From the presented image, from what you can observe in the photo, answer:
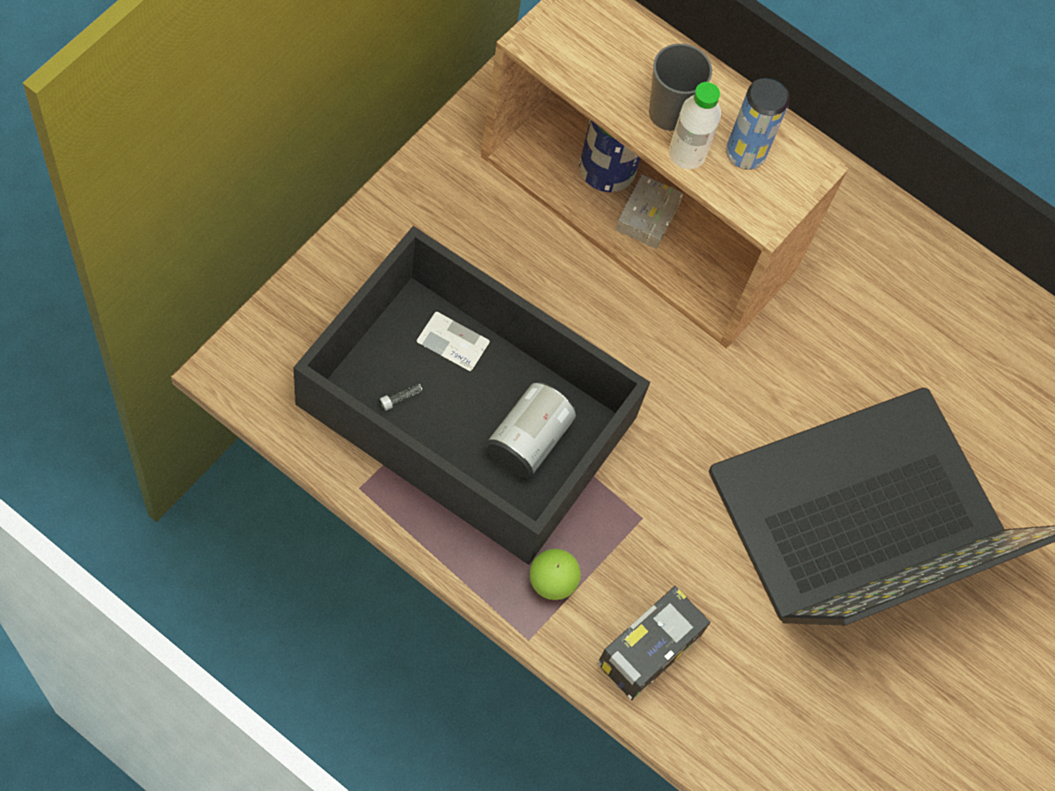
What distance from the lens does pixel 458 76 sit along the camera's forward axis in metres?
2.894

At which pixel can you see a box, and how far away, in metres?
[653, 642], 2.193 metres

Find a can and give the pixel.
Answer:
(757,123)

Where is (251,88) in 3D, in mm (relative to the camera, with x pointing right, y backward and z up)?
(-357, -2269, 397)

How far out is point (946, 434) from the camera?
2.414 metres

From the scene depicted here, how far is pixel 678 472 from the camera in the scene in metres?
2.365

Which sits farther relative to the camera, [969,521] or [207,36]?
[969,521]

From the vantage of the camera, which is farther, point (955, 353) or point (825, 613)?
point (955, 353)

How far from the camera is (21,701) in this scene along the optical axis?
2.921m

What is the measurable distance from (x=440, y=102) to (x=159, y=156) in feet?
2.672

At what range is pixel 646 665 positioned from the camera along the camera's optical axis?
2.180 meters

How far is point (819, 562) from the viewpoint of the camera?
231.9 cm

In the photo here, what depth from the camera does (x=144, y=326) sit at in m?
2.475

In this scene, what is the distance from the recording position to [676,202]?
2485 mm

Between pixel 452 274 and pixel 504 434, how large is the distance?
9.25 inches

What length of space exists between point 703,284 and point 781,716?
0.615 meters

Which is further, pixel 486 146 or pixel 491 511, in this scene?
pixel 486 146

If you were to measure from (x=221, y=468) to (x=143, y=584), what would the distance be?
0.248m

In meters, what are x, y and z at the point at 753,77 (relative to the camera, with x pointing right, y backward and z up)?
(0.337, -2.619, 0.473)
